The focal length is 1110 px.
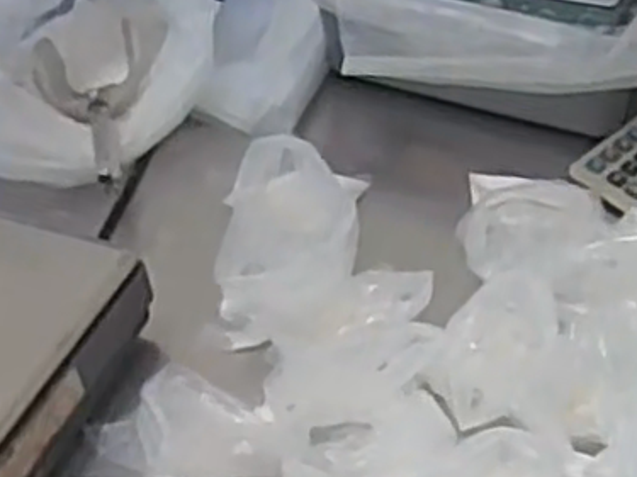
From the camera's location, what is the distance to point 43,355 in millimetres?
697

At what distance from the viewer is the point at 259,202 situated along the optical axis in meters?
0.82

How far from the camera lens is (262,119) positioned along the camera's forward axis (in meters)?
0.95

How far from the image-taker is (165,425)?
0.69m

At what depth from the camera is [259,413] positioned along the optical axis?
739 millimetres

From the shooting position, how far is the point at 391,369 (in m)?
0.73

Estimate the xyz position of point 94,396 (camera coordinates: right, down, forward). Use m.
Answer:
(-0.148, 0.106, 0.761)

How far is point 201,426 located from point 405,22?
36.2cm

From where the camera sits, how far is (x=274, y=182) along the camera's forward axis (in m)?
0.82

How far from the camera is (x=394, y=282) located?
0.78m

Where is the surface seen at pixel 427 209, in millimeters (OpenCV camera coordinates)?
(102, -27, 1023)

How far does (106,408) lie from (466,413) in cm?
24.8

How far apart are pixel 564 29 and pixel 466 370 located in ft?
0.94

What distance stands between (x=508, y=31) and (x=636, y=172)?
0.515 feet

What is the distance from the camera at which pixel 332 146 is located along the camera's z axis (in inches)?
40.25

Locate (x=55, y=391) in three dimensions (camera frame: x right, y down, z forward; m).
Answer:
(-0.161, 0.095, 0.706)
